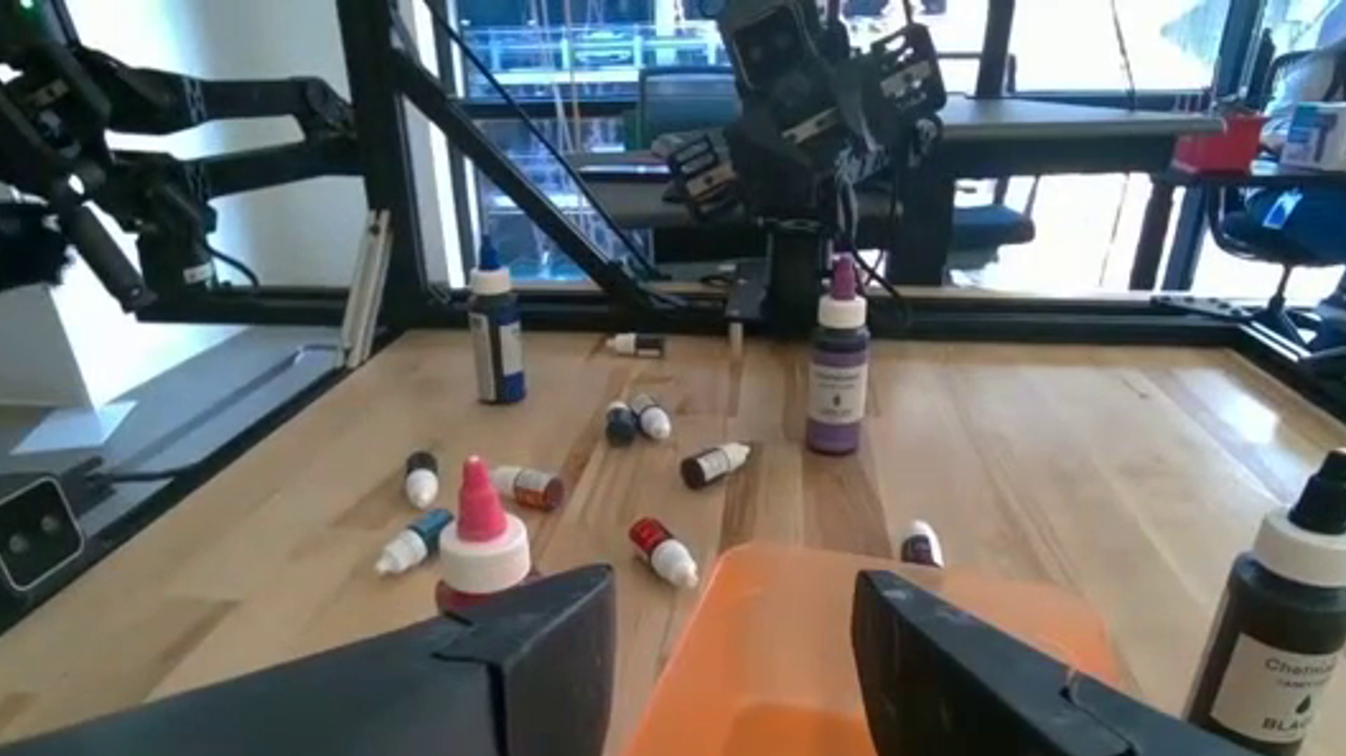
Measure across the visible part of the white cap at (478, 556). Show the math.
Physical span ≈ 2.6 cm
Endpoints: (441, 560), (527, 552)
Span in the image = √((527 − 441)² + (560 − 552)²) = 86 px
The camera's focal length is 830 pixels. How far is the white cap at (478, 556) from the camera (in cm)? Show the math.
Distance from the camera = focal length × physical span ÷ span in the image = 830 × 2.6 ÷ 86 = 25.1 cm
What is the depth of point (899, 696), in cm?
9.0
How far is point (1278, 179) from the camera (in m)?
2.090
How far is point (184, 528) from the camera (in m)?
0.452
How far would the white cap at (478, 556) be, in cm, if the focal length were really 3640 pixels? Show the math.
Distance from the camera = focal length × physical span ÷ span in the image = 3640 × 2.6 ÷ 86 = 110.0 cm
